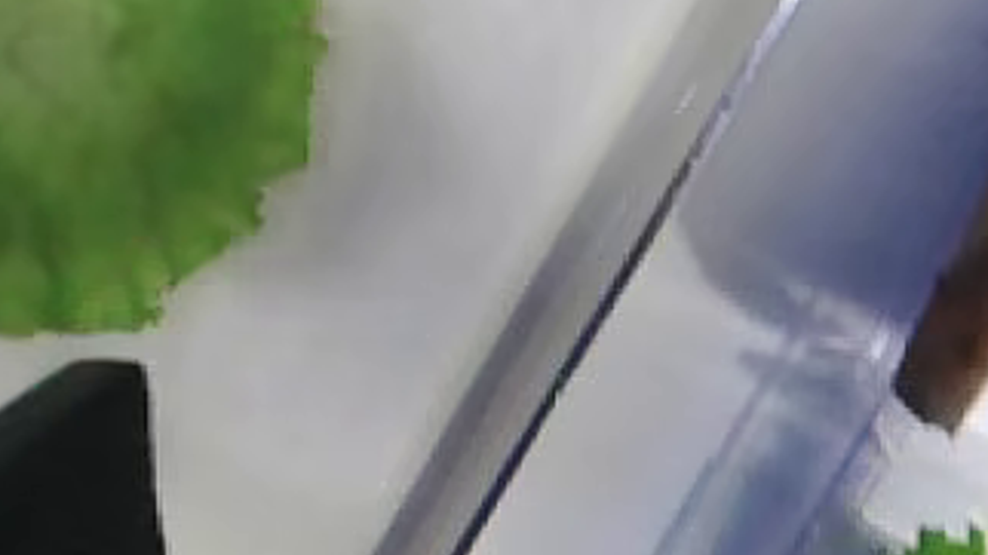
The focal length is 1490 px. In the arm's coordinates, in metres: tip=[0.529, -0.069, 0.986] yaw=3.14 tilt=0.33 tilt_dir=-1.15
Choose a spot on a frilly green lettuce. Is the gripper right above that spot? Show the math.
Frilly green lettuce: pixel (13, 47)
Spot straight below the gripper: (742, 197)
Offset right in the image ≈ -0.132 m
Offset up in the image ≈ 0.029 m
Image right, in the arm's axes = (cos(yaw), sin(yaw)) = (cos(3.14), sin(3.14)) = (-1.000, 0.002)
Image up, in the arm's axes = (-sin(yaw), cos(yaw)) = (-0.002, -1.000)
Move = offset right * image right + offset up * image up = -0.132 * (-1.000, 0.002) + 0.029 * (-0.002, -1.000) = (0.132, -0.029) m
Target = tip + move = (0.529, -0.069) + (0.132, -0.029) = (0.661, -0.098) m
Length of the move = sqrt(0.132^2 + (-0.029)^2) = 0.135 m
Lined up (within 0.02 m)? 0.135 >= 0.02, so no
